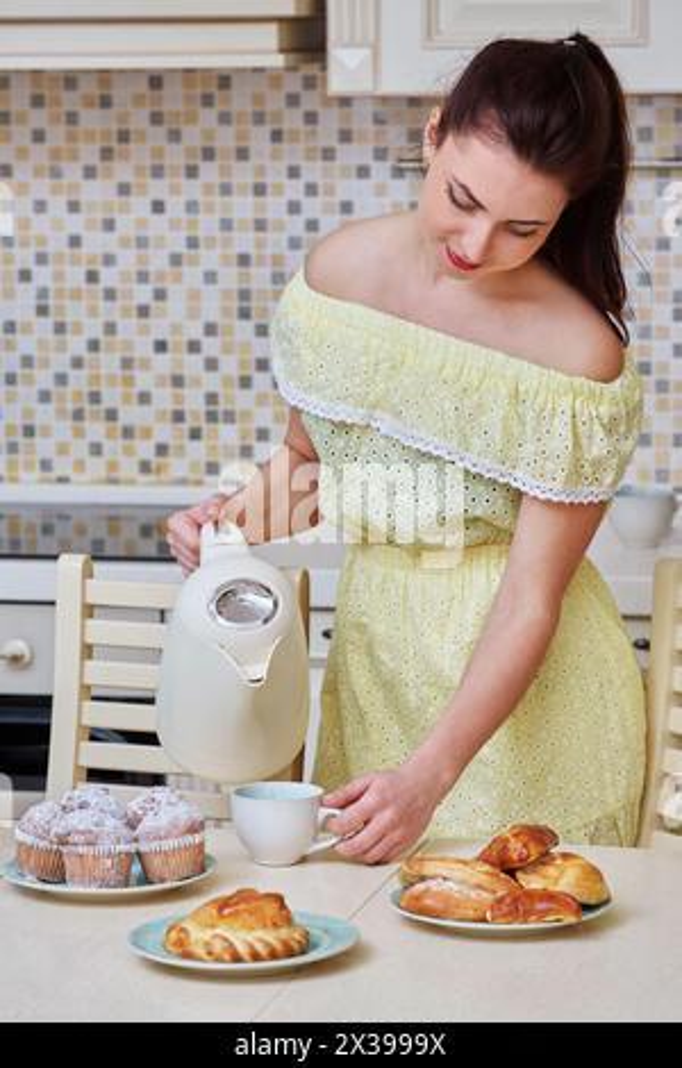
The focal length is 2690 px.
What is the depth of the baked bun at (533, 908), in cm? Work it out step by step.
Edge pixels: (487, 910), (581, 909)
True span: about 8.1 cm
Span in the image = sqrt((581 - 487)^2 + (910 - 909)^2) = 94 px
Depth = focal length * true span / span in the image = 2690 * 8.1 / 94 = 231.8 cm
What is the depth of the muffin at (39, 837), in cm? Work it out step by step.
Edge pixels: (40, 802), (48, 883)
True span: about 7.4 cm
Span in the image = sqrt((48 - 40)^2 + (883 - 802)^2) = 81 px
Depth = focal length * true span / span in the image = 2690 * 7.4 / 81 = 245.8 cm
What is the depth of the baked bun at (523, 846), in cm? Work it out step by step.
Edge pixels: (487, 864), (550, 828)
True span: about 6.6 cm
Span in the image = sqrt((550 - 487)^2 + (864 - 828)^2) = 73 px
Depth = focal length * true span / span in the image = 2690 * 6.6 / 73 = 243.2 cm
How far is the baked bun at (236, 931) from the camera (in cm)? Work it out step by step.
Edge pixels: (164, 939), (308, 931)
True span: about 11.9 cm
Span in the image = sqrt((308 - 164)^2 + (939 - 931)^2) = 144 px
Depth = focal length * true span / span in the image = 2690 * 11.9 / 144 = 222.3 cm
